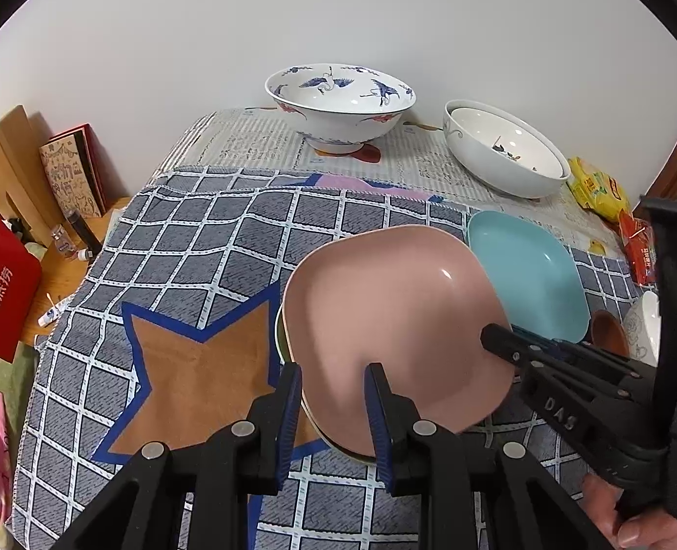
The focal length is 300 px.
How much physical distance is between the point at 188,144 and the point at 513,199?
443 mm

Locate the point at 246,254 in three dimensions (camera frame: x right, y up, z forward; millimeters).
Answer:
(-72, 17, 228)

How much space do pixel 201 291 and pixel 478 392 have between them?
0.658 ft

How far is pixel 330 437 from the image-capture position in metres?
0.145

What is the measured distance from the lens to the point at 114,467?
0.424ft

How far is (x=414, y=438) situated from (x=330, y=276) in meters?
0.137

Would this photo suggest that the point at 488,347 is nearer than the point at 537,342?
No

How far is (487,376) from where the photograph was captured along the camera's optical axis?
0.166 meters

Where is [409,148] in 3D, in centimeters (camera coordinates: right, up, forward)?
(9.8, 17.6, 38.2)

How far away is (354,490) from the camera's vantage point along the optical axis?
15.3 centimetres

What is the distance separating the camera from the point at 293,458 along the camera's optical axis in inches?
6.40

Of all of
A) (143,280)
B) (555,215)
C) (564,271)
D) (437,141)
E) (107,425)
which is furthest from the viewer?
(437,141)

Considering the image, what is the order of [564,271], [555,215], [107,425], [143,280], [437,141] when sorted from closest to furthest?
[107,425] < [143,280] < [564,271] < [555,215] < [437,141]

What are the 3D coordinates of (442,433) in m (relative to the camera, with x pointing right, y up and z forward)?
(0.029, -0.043, 0.071)

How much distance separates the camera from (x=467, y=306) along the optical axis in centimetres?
19.6

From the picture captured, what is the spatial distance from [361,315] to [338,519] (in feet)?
0.443

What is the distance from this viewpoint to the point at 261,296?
0.217 meters

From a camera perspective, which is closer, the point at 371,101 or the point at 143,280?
the point at 143,280

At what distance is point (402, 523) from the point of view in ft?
0.450

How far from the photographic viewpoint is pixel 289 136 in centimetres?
37.0

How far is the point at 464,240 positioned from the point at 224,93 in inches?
16.64

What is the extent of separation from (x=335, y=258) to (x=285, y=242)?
0.070 m
